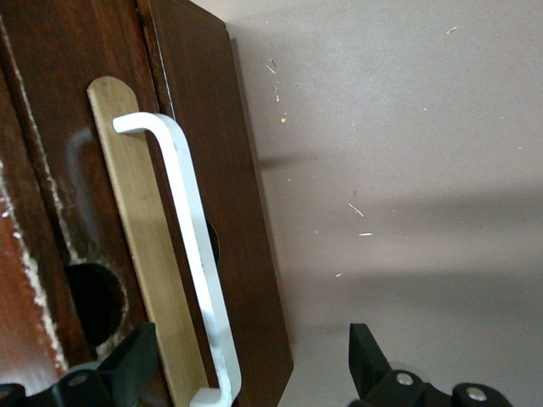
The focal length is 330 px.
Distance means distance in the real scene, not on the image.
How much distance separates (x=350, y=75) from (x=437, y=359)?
0.26 m

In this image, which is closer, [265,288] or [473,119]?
[473,119]

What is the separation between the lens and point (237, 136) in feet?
0.91

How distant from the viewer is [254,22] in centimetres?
28.1

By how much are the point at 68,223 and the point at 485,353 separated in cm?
31.9

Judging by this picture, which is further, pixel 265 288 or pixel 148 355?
pixel 265 288

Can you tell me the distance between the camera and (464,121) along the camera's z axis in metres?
0.24

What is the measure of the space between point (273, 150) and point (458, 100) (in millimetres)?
152

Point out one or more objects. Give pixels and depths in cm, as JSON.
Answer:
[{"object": "white U-shaped bar handle", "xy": [191, 253], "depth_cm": 15.9}]

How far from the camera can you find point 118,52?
0.17 metres

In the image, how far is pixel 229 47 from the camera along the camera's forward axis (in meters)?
0.28

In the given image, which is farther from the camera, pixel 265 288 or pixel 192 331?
pixel 265 288

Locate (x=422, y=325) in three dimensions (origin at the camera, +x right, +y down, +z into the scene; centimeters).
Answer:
(13.0, 10.4, 28.7)

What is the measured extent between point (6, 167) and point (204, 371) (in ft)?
0.49

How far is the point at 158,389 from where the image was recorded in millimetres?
165

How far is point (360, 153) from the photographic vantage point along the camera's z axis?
27.5 centimetres

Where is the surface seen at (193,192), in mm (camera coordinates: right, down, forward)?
(-39, -7, 161)

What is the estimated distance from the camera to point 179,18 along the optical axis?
216 millimetres
